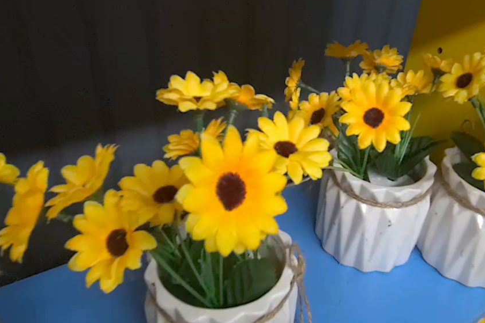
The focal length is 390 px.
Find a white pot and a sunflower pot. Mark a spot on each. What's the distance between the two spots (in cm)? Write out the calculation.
White pot: at (477, 249), depth: about 29.9 cm
Sunflower pot: at (373, 212), depth: about 29.3 cm
Offset across the image: about 8.6 cm
Depth offset = 29.9 - 29.3 = 0.6 cm
Total distance = sqrt(offset across the image^2 + depth offset^2) = sqrt(8.6^2 + 0.6^2) = 8.6 cm
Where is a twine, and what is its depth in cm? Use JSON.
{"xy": [296, 258], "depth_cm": 22.4}
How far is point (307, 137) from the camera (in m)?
0.178
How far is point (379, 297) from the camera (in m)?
0.307
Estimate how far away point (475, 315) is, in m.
0.301
